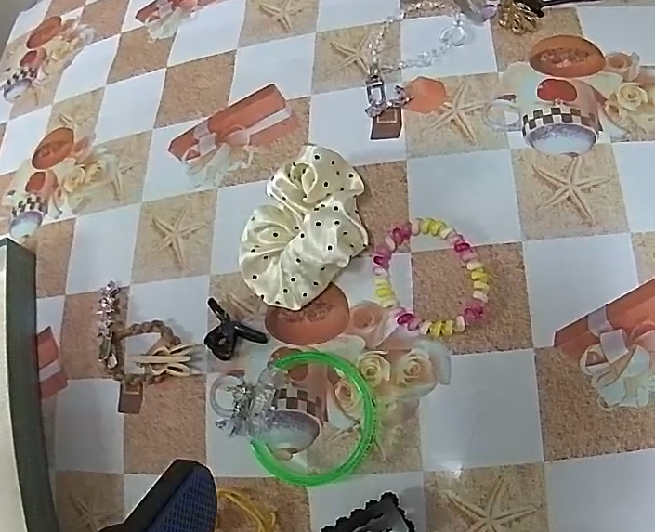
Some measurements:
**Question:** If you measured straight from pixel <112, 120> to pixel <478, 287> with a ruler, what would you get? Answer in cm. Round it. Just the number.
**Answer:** 34

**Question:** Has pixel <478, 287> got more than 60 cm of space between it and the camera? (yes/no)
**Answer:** no

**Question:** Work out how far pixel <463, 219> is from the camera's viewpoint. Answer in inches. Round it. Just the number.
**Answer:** 13

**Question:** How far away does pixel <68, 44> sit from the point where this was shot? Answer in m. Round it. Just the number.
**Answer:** 0.52

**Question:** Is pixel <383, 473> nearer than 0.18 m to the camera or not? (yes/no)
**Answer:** no

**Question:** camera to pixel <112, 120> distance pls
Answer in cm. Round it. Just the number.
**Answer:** 46

